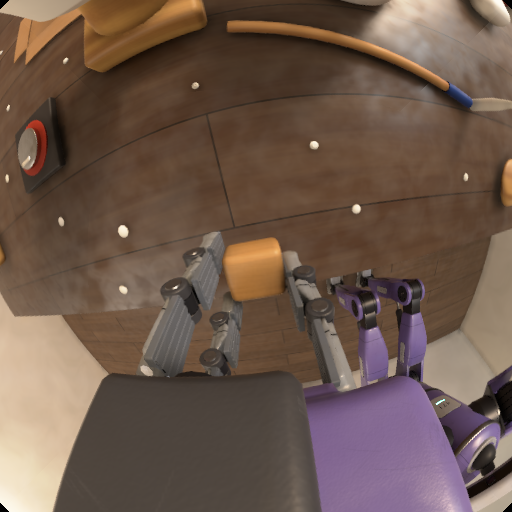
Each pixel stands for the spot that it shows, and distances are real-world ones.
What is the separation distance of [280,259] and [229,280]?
0.04 m

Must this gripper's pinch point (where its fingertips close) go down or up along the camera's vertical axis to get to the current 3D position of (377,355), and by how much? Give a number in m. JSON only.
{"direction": "down", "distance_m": 0.344}

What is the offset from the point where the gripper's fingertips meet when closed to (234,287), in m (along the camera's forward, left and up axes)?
(-0.006, 0.016, -0.003)

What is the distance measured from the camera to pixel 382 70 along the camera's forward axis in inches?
6.33

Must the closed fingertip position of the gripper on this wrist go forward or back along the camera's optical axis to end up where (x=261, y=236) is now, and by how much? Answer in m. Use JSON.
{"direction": "forward", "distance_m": 0.109}

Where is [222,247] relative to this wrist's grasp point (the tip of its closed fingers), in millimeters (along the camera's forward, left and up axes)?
(3, 25, 25)

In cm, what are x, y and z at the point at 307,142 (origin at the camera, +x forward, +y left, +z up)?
(21.2, -5.7, 12.7)

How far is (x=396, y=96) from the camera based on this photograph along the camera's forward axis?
0.17 m

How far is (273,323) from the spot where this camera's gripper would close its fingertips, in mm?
1250

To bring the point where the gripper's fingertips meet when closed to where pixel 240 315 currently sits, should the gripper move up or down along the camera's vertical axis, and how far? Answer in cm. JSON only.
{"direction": "down", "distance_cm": 2.9}

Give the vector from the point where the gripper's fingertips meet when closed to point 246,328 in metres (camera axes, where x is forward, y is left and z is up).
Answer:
(1.194, 0.063, -0.455)

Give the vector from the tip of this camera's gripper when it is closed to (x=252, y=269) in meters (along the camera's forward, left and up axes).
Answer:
(-0.012, 0.003, 0.010)

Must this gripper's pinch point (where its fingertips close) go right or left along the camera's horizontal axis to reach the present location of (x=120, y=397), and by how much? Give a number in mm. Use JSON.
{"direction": "left", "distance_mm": 19}

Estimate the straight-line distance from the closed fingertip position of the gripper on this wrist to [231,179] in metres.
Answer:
0.14

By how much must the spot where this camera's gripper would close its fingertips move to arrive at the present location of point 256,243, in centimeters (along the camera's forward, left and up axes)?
(-0.2, 0.0, 2.8)

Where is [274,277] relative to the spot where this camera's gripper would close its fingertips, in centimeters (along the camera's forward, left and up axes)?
(-0.9, -1.2, 0.5)

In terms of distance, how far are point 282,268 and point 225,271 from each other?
3.8 cm

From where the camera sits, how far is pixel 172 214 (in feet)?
0.81

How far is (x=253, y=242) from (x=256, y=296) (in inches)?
1.52

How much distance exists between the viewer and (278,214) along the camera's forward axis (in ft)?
0.82
